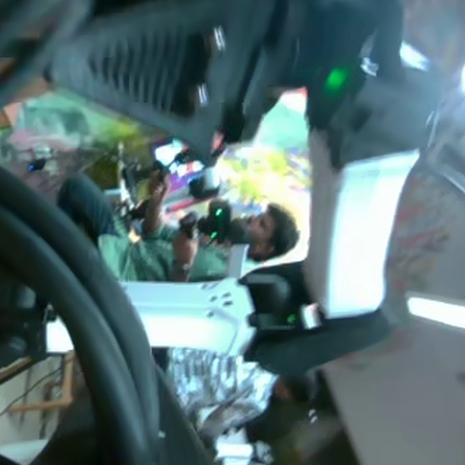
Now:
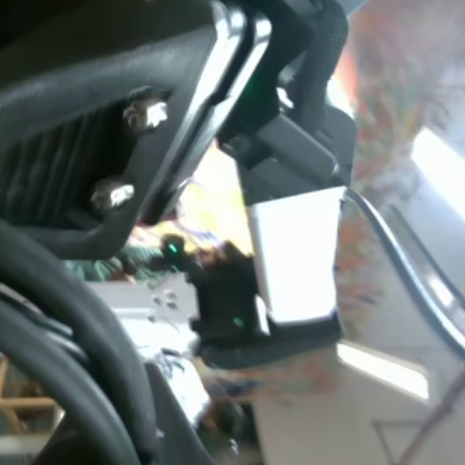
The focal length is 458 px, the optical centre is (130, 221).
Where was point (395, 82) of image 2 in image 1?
[430, 12]
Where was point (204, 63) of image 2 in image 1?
moved
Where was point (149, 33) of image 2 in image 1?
moved
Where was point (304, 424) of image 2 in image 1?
[383, 385]
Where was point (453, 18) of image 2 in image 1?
out of view
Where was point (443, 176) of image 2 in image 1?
out of view
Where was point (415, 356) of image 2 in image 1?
out of view
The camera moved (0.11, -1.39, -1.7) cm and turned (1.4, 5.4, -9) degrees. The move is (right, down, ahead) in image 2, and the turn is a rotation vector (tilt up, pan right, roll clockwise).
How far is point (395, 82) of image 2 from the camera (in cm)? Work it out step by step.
In image 1: (430, 12)
Lens distortion: too large to triangulate
Depth by eye ≈ 294.9 cm
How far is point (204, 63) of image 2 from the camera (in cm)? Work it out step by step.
In image 1: it moved, so can't triangulate
Depth by eye ≈ 8.4 cm
